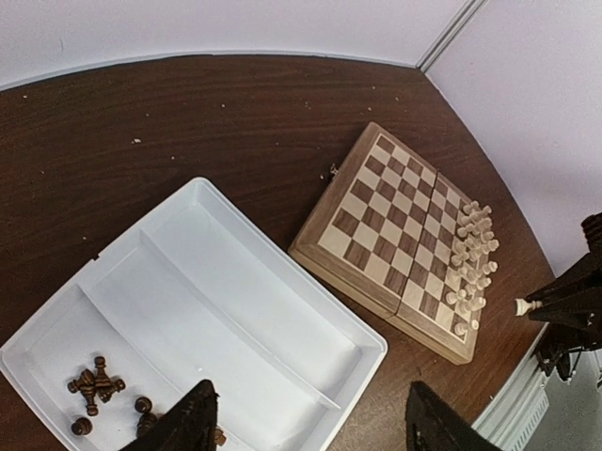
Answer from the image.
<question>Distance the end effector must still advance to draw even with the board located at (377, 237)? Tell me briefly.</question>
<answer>Close to 29.4 cm.</answer>
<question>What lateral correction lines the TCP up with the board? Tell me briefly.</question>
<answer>Best guess: 8.2 cm right.</answer>
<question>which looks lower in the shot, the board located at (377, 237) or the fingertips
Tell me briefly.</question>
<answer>The fingertips are lower in the shot.</answer>
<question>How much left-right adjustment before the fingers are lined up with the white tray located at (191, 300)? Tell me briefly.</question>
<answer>From here, 11.9 cm left.</answer>
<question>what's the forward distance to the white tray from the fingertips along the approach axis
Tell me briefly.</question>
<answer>17.7 cm from the fingertips.</answer>
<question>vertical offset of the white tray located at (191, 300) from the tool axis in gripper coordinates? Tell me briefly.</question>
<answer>The gripper should go 9.3 cm down.</answer>
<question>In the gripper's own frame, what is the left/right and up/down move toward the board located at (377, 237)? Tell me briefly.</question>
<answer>You'd move 8.2 cm right and 7.8 cm down.</answer>
